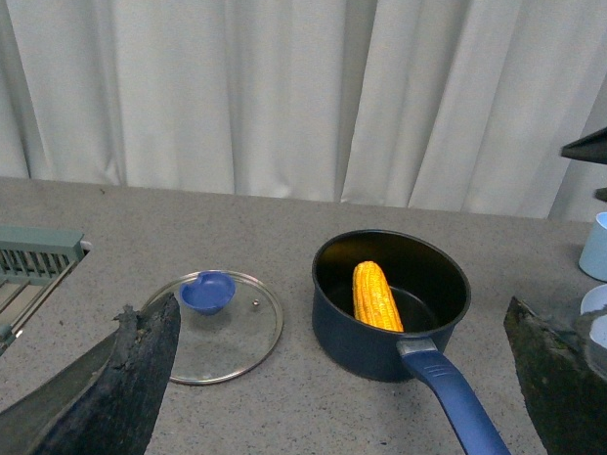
depth from camera for the surface at (196, 159)
[cm] Answer in a sentence.
By my estimate, the surface at (196, 159) is 69.4 cm from the camera.
How far away does the surface at (515, 270) sit from the point where this was shot? [cm] Answer in a sentence.
Measured from the camera, the surface at (515, 270) is 58.9 cm away.
If I'm looking through this camera, how far away is the surface at (270, 48)? [cm] Answer in a sentence.
The distance from the camera to the surface at (270, 48) is 59.1 cm.
camera to the surface at (346, 158) distance pls
[cm] Answer in a sentence.
The range from the camera to the surface at (346, 158) is 68.1 cm.
Could you check if the surface at (472, 157) is closer to the camera than 39 cm?
Nope
Which one's further back, the surface at (555, 239) or the surface at (360, 360)? Answer in a sentence.
As for the surface at (555, 239) and the surface at (360, 360), the farther away is the surface at (555, 239).
